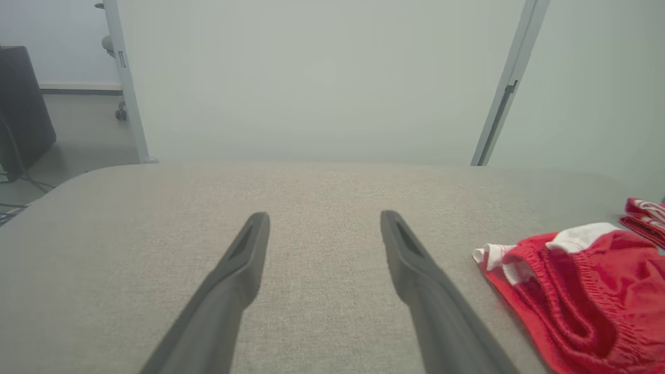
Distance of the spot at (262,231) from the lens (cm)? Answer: From where the picture was taken, the spot at (262,231) is about 9.1 cm away.
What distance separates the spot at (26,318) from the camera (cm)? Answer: The z-distance from the camera to the spot at (26,318) is 19.6 cm.
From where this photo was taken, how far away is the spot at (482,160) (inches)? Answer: Relative to the camera, the spot at (482,160) sits at a depth of 36.4 in.
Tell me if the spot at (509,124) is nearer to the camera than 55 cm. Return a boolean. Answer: false
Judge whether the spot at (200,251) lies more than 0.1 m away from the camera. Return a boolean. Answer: true
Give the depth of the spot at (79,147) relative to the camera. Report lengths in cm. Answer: From where the picture was taken, the spot at (79,147) is about 156.1 cm away.
